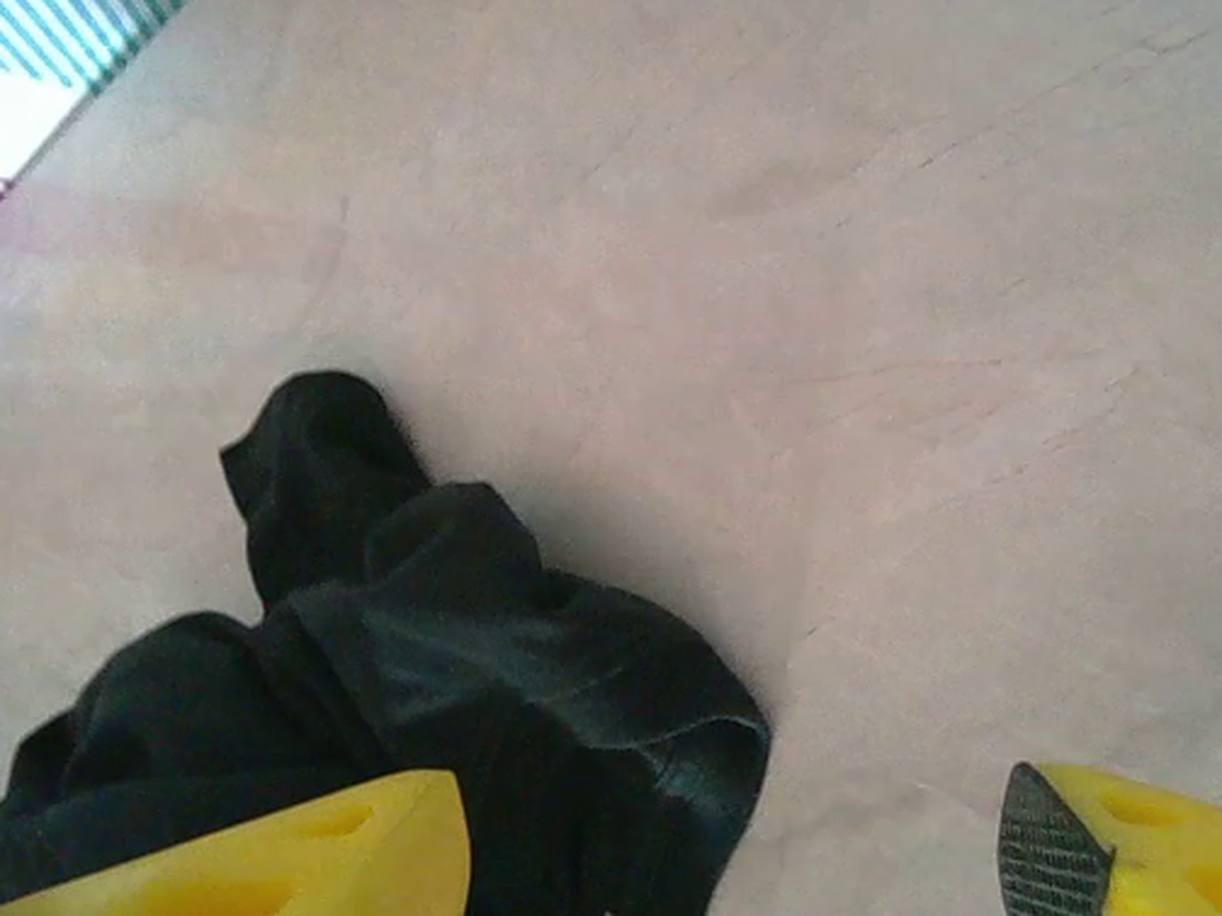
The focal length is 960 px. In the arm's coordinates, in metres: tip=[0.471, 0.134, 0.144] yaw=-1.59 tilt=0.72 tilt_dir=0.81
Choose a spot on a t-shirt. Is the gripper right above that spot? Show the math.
T-shirt: pixel (462, 674)
Where the gripper would land: (1065, 621)
Gap right in the image: about -0.147 m
Gap up in the image: about -0.021 m
Image right, in the arm's axes = (cos(yaw), sin(yaw)) = (cos(-1.59), sin(-1.59)) = (-0.019, -1.000)
Image up, in the arm's axes = (-sin(yaw), cos(yaw)) = (1.000, -0.019)
Move = gap right * image right + gap up * image up = -0.147 * (-0.019, -1.000) + (-0.021) * (1.000, -0.019) = (-0.018, 0.147) m
Goal = tip + move = (0.471, 0.134) + (-0.018, 0.147) = (0.453, 0.281) m
Length of the move = sqrt((-0.018)^2 + 0.147^2) = 0.148 m
Lined up (within 0.02 m)? 0.148 >= 0.02, so no
